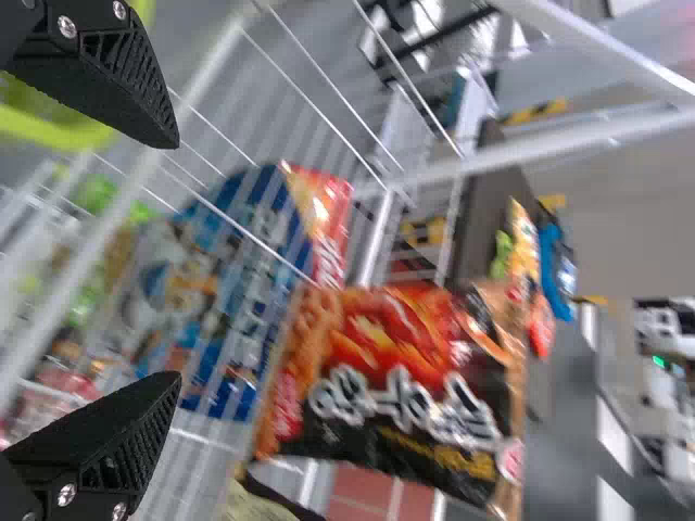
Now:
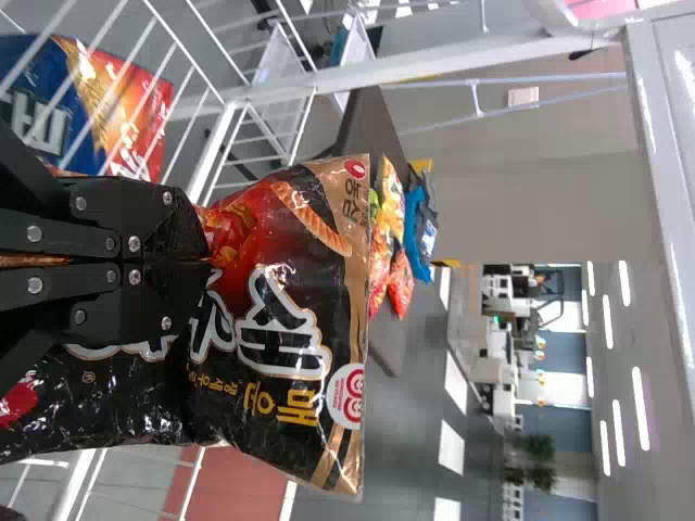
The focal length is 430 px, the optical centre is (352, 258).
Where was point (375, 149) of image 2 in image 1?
[503, 192]
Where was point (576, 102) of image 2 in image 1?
out of view
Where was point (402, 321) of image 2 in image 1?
[544, 364]
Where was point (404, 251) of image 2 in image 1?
[541, 291]
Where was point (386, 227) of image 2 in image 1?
[520, 268]
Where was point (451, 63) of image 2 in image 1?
[581, 142]
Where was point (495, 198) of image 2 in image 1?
[641, 228]
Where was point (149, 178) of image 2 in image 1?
[339, 256]
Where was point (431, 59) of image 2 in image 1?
[563, 141]
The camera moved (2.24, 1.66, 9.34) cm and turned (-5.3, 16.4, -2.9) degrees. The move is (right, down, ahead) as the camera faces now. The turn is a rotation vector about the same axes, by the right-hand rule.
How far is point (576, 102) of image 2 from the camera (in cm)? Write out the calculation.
Same point in image 1: out of view, so can't triangulate
Estimated depth ~ 164.7 cm
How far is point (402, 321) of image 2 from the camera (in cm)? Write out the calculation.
Same point in image 1: (544, 364)
Lens distortion: small
With the camera's turn undone = (544, 364) rotated by (5.3, -16.4, 2.9) degrees = (404, 322)
Shift in x = 404 - 402 = 2 px, too small to triangulate
Estimated depth ~ 154.7 cm
